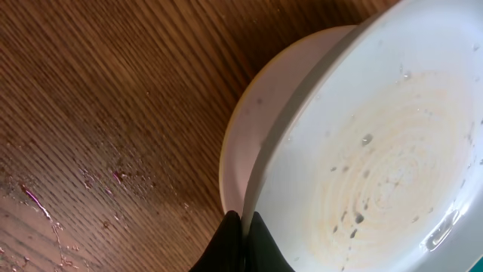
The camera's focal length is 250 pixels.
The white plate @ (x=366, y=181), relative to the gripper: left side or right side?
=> Right.
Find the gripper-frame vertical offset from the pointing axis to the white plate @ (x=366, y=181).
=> Up: 4 millimetres.
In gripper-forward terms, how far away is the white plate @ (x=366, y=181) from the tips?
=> 22 millimetres.
